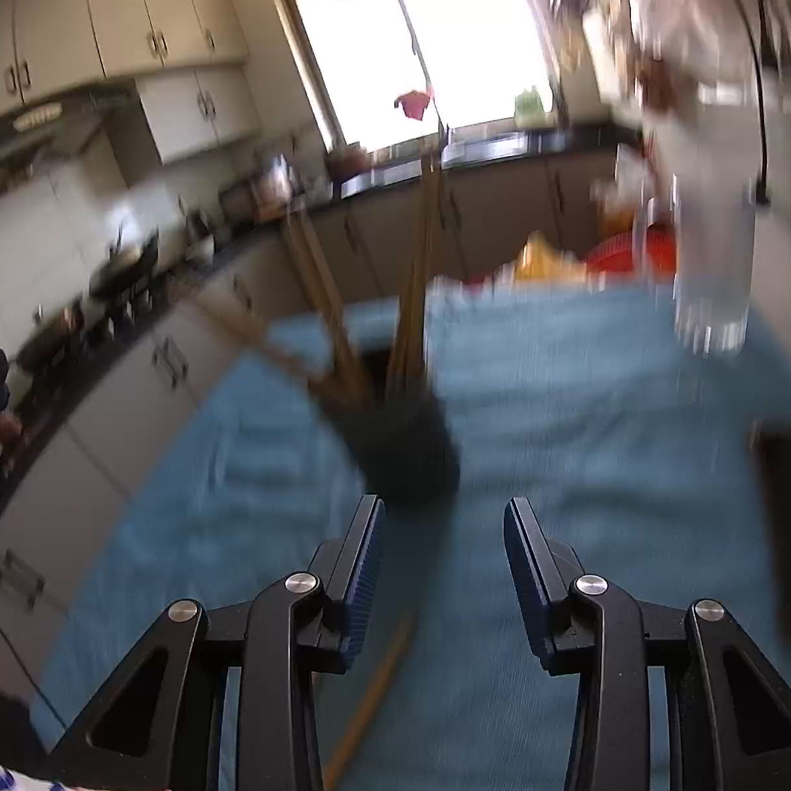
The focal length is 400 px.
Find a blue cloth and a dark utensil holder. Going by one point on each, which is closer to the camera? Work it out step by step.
Blue cloth: at (578, 406), depth ≈ 32.0 cm
Dark utensil holder: at (400, 445), depth ≈ 24.9 cm
Comparison: 24.9 < 32.0
Closer to the camera: dark utensil holder
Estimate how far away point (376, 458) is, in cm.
25.4
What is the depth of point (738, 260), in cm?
26.9
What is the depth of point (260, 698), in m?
0.04
